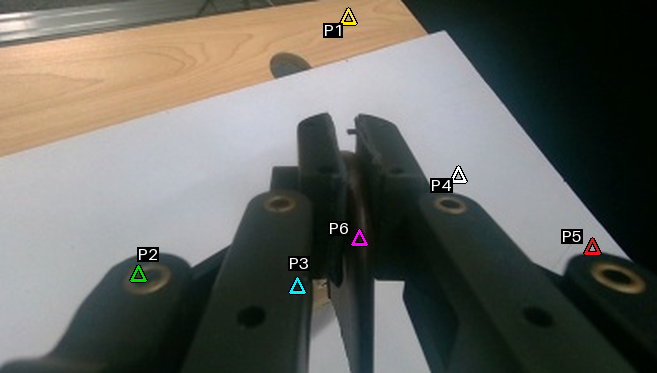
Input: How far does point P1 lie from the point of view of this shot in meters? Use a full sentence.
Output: Point P1 has a depth from the camera of 0.48 metres.
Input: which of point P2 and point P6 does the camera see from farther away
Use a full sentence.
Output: Ranking point P2 and point P6 by depth, the farther comes out as point P6.
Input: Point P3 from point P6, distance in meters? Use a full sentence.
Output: Point P6 lies at a distance from point P3 of about 0.03 metres.
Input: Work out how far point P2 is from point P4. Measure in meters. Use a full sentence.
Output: Taking depth into account, point P2 and point P4 are 0.38 metres apart.
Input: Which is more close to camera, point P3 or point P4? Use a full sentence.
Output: Looking at point P3 and point P4, the camera sits closer to point P3.
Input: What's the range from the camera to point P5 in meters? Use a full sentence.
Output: The range from the camera to point P5 is 0.45 metres.
